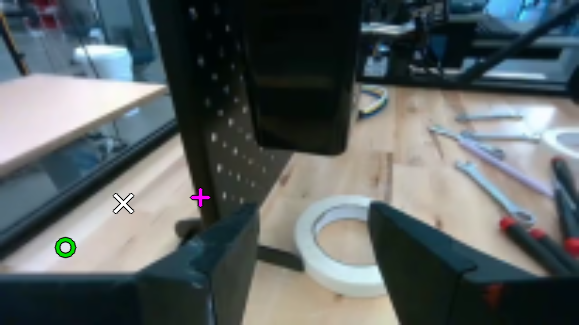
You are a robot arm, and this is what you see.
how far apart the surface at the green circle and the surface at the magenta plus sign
0.19m.
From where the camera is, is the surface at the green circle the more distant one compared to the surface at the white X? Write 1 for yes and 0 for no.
0
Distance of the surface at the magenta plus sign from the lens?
0.22m.
